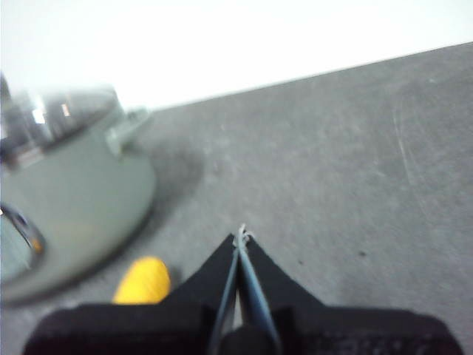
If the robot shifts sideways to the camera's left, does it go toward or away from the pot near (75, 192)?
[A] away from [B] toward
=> B
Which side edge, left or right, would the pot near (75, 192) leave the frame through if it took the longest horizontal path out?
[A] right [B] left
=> A
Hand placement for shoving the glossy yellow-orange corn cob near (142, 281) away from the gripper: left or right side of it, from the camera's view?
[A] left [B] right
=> B
